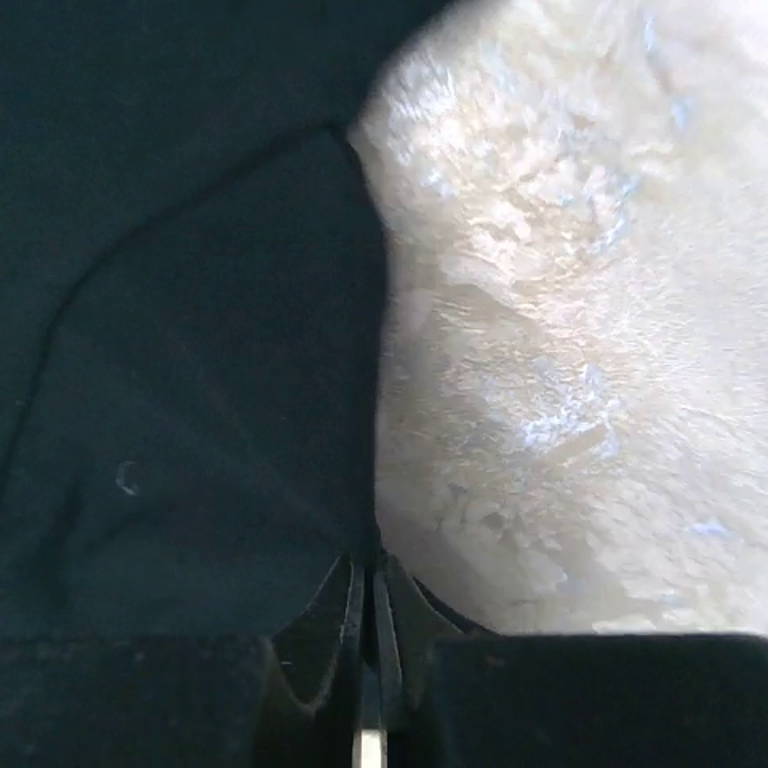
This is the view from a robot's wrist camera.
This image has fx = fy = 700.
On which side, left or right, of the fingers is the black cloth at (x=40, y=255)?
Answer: left
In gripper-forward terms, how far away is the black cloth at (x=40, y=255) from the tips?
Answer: 0.078 m
